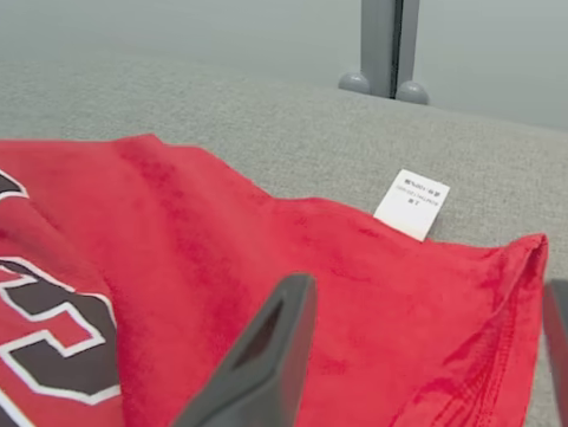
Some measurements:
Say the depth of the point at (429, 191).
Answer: 10.6in.
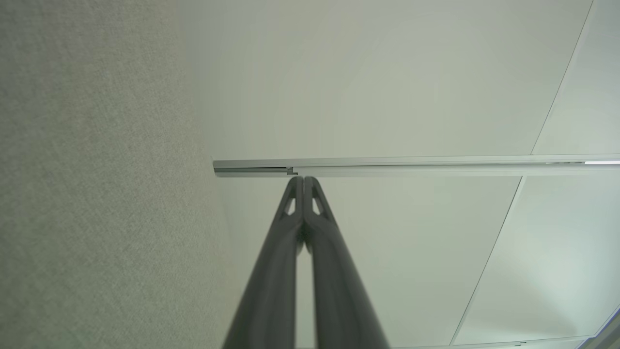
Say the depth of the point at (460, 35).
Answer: 23.5in.
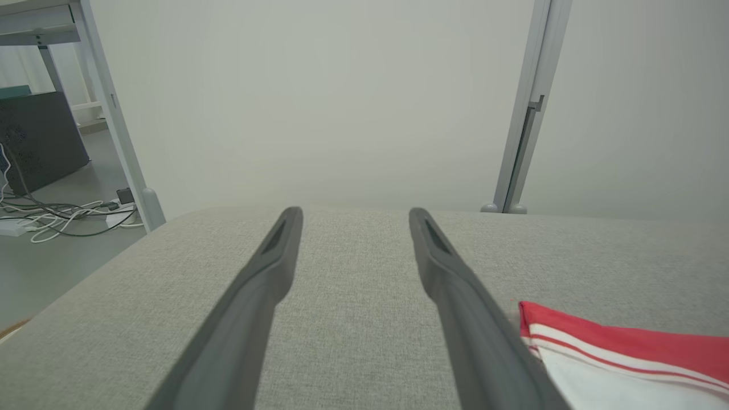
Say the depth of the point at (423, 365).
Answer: 7.8in.
